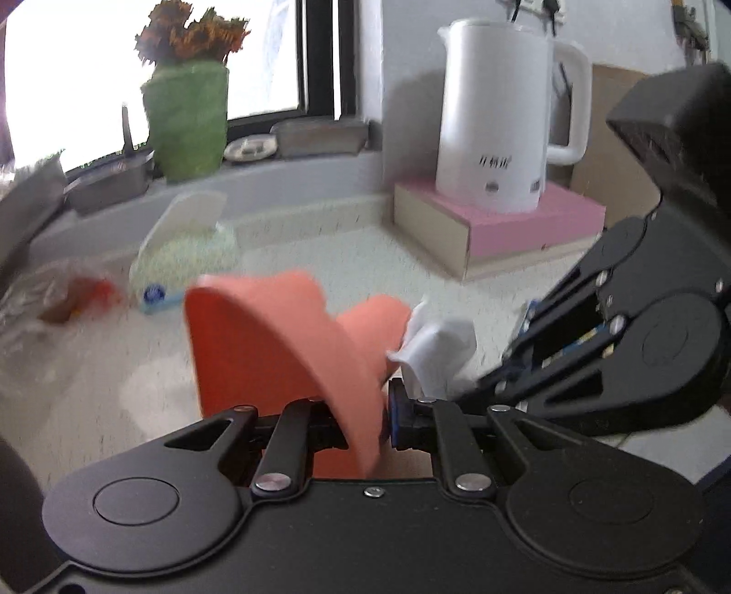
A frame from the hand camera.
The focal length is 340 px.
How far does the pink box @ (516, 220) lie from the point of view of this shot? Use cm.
35.1 cm or so.
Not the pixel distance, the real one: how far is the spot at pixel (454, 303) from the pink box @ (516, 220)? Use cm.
12.1 cm or so.
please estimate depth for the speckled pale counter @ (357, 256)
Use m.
It's roughly 0.419 m from the lens.
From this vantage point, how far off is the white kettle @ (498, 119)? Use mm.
317 mm from the camera.
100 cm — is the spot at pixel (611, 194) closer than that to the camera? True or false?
true
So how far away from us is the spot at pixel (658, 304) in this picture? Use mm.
It's about 91 mm away.
